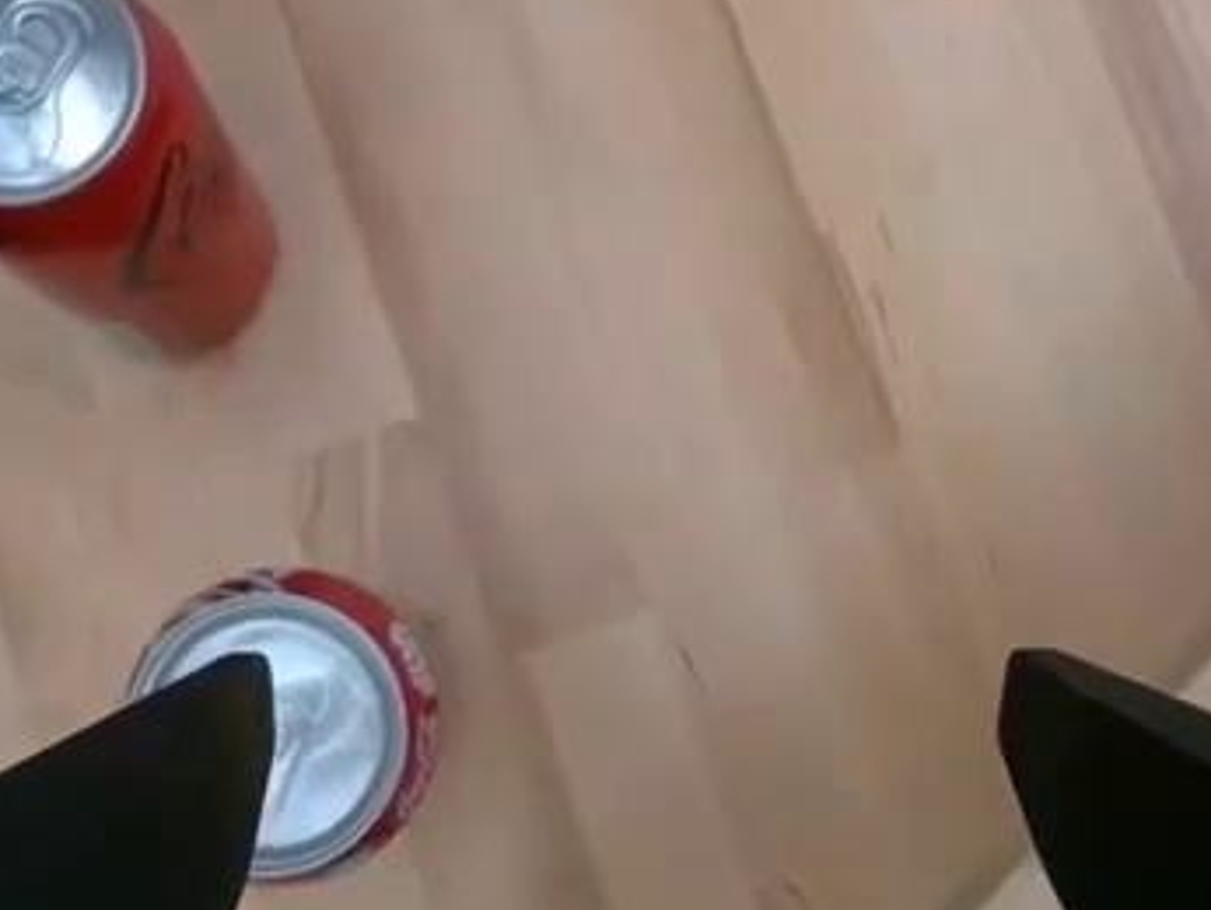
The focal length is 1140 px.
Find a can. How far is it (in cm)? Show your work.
Pixel: (50, 124)
Endpoints: (12, 260), (167, 27)
Size in the image = √((167 - 12)² + (260 - 27)²) = 280 px
Actual size ≈ 6.0 cm
Distance = focal length · actual size / size in the image = 1140 · 6.0 / 280 = 24.4 cm
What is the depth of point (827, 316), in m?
0.360
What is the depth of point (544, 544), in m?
0.348
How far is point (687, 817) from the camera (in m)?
0.340
